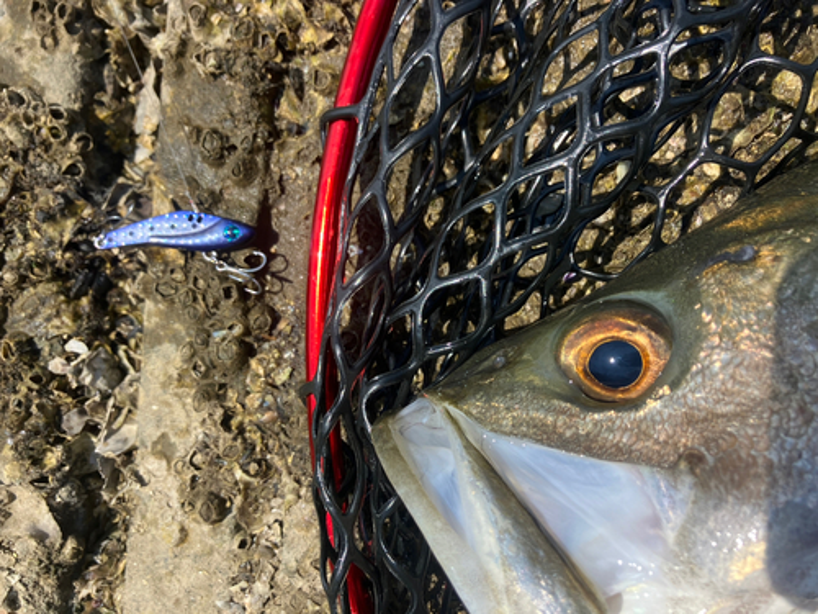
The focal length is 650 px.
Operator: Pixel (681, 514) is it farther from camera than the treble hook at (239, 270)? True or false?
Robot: False.
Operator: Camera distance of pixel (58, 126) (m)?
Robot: Pixel (58, 126) sits about 0.23 metres away.
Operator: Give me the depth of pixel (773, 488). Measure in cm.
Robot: The depth is 11 centimetres.
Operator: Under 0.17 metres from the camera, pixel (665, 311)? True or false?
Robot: True.
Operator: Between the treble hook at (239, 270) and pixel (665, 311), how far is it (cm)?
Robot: It comes to 14 centimetres.
